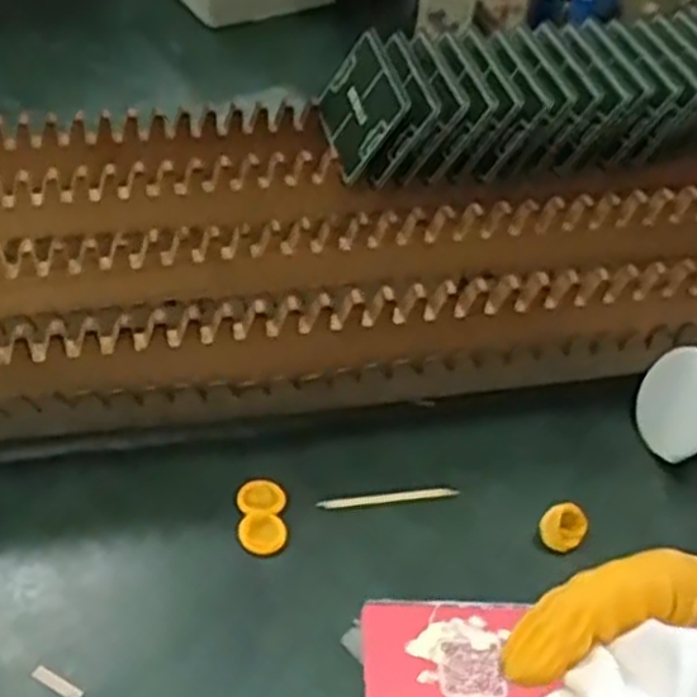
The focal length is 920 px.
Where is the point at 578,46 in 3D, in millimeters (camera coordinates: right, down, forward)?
(120, -157, 517)

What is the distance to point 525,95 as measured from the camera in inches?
18.59

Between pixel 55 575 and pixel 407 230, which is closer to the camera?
pixel 55 575

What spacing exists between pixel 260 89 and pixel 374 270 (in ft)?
0.992

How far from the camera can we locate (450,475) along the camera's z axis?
1.419 feet

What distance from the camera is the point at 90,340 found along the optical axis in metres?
0.378

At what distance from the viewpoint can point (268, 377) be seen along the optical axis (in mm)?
411

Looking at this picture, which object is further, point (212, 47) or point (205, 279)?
point (212, 47)

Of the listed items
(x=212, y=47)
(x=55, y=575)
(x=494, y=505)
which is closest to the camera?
(x=55, y=575)

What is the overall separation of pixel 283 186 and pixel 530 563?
22.3 cm

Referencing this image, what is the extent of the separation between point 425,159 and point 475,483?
0.168 metres

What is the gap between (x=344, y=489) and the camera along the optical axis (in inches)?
16.69

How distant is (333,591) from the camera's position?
1.252ft

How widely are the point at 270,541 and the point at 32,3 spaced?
0.567m

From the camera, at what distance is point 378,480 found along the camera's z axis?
42.7 centimetres

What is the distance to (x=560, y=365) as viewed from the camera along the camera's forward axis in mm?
446

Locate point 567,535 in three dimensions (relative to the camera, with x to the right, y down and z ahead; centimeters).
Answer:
(9.6, 8.4, 40.9)

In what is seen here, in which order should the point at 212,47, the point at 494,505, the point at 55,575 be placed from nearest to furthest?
the point at 55,575 → the point at 494,505 → the point at 212,47

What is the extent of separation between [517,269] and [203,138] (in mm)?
180

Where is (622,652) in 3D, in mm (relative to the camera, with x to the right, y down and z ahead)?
(67, 75, 224)

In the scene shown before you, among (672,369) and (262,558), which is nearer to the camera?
(262,558)

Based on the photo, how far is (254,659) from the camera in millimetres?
358

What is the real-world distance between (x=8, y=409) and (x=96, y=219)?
118 mm
